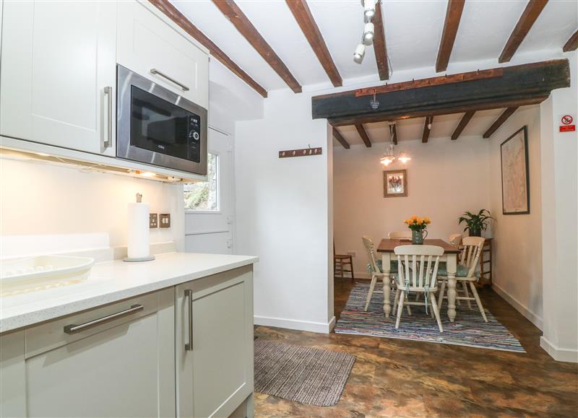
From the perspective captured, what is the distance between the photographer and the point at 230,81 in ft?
9.12

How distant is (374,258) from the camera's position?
3.86 meters

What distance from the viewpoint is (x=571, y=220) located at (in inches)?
96.3

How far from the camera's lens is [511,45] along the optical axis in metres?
2.40

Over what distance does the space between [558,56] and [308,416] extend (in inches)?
132

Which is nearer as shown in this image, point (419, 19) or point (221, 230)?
point (419, 19)

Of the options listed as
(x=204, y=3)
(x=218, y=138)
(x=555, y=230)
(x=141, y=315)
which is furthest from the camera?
(x=218, y=138)

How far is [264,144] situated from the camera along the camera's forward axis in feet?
11.3

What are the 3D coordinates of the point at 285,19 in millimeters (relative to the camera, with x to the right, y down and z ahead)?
(-22, -1303, 2113)

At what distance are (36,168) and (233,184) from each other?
224 cm

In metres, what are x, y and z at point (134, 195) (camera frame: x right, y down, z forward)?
(-0.93, -0.08, 1.85)

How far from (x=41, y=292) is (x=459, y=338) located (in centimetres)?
325

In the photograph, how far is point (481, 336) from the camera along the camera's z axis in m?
2.98

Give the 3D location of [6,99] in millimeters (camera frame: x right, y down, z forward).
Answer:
(-935, -363, 1015)

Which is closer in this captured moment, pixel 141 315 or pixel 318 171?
pixel 141 315

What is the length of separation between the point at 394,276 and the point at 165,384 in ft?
9.72

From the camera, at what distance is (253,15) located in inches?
81.0

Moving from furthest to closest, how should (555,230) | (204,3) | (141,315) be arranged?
(555,230) → (204,3) → (141,315)

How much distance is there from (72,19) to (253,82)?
199cm

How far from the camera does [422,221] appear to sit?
3.77m

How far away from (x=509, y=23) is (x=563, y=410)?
8.40ft

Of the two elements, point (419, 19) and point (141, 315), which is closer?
point (141, 315)

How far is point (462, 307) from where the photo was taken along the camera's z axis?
3.96 meters
